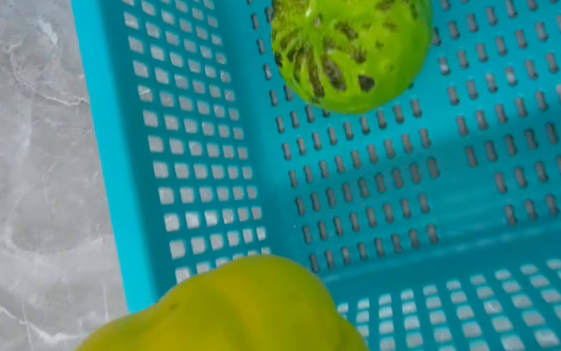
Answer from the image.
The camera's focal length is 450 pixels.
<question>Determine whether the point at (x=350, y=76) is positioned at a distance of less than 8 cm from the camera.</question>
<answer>No.</answer>
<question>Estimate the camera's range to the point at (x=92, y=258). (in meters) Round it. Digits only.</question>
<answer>0.29</answer>
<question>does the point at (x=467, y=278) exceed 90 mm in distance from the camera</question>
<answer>Yes.</answer>
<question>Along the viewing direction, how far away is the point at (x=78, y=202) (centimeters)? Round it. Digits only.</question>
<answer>30</answer>
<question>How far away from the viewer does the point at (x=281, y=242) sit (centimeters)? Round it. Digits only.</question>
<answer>25</answer>
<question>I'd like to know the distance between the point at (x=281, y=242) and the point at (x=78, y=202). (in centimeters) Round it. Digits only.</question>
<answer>15</answer>
